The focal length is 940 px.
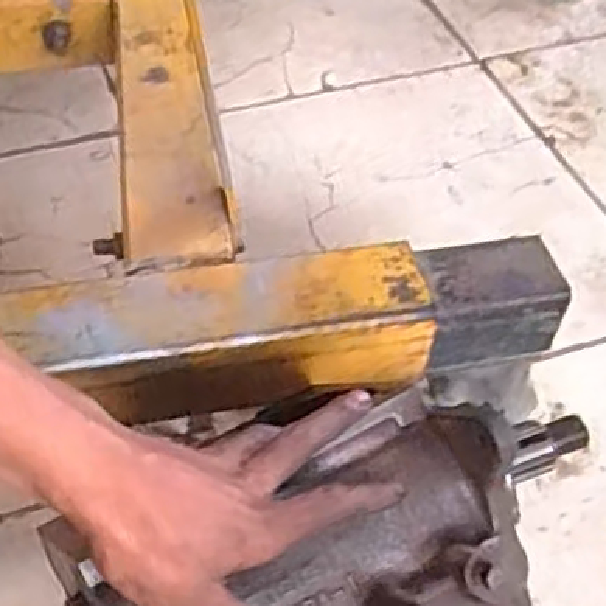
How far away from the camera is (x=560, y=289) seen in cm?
63.7

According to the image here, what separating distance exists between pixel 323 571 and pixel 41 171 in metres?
0.611

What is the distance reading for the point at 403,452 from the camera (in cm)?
47.9

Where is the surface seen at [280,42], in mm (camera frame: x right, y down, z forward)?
(-26, -282, 1082)

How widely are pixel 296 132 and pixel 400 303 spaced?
419 mm

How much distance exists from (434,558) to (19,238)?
1.792 feet

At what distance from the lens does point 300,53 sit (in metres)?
1.077

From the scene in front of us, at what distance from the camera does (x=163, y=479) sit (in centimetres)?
37.6

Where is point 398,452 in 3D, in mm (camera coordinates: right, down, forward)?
(49, 78, 479)

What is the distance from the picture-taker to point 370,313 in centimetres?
60.5

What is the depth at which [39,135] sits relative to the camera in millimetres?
957

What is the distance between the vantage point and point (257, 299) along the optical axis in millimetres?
605

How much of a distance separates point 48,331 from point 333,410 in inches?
8.03

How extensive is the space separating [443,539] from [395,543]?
0.084 ft

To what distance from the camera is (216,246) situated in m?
0.638

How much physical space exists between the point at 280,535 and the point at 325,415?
0.074 meters

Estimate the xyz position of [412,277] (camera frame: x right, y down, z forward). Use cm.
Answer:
(7.2, -1.5, 62.9)

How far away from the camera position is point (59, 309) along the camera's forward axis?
1.915 ft
